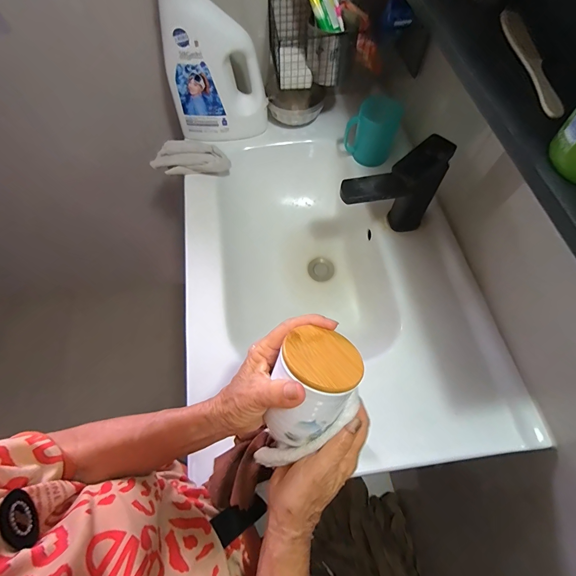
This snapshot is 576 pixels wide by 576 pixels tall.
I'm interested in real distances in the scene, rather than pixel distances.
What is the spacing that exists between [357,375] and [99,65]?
96.0cm

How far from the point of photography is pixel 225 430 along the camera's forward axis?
302 millimetres

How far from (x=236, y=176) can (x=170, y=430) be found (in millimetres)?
564

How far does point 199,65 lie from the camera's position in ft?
1.944

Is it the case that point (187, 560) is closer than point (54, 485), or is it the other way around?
point (54, 485)

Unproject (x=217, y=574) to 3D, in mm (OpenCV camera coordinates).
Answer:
(-63, 257, 286)

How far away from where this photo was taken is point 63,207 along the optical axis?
131.9cm

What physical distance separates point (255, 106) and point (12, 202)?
3.800ft

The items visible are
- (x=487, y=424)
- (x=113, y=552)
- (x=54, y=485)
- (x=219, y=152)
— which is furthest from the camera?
(x=219, y=152)

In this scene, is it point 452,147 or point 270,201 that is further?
point 270,201

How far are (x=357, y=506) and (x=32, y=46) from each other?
1.433 m

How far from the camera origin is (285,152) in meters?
0.717

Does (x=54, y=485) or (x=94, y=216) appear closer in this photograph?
(x=54, y=485)

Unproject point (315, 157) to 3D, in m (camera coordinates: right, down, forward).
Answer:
(0.061, -0.288, 0.725)

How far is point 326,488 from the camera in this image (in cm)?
26.6

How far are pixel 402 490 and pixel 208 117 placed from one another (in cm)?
121.6

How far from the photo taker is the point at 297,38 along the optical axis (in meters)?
0.681

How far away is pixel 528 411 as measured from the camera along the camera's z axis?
435 millimetres

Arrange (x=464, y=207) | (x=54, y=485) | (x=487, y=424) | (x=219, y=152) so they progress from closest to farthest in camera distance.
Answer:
(x=54, y=485), (x=487, y=424), (x=464, y=207), (x=219, y=152)

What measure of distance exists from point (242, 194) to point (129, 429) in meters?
0.548

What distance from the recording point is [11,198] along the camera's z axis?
124.9 centimetres

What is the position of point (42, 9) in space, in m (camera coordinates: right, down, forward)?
(-0.465, -0.526, 0.619)

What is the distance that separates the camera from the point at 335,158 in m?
0.732
